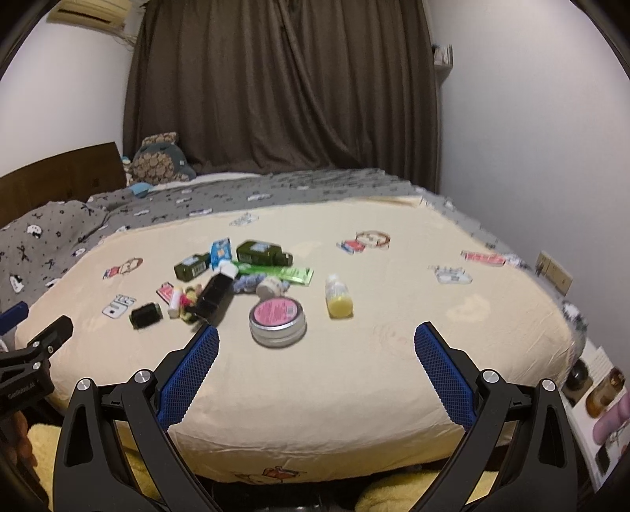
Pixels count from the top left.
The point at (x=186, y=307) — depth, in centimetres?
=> The point at (x=186, y=307) sits about 29.7 centimetres away.
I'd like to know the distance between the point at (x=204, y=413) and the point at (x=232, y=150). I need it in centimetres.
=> About 172.1 centimetres apart.
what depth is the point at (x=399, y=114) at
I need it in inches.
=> I'd say 58.3 inches.
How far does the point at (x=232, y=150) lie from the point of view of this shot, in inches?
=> 61.4 inches from the camera.
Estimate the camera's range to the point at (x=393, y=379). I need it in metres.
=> The camera is 0.220 metres from the point at (x=393, y=379).
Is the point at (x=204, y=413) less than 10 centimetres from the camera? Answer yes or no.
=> No.
